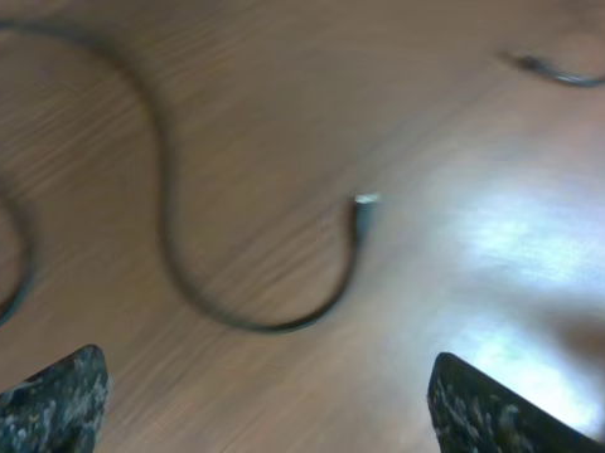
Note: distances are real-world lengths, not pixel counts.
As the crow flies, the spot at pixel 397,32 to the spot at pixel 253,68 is 5.6 inches.
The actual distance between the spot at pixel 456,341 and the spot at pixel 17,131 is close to 15.4 inches.
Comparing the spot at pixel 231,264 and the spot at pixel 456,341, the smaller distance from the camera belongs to the spot at pixel 231,264.
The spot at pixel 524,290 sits 15.4 inches from the camera.
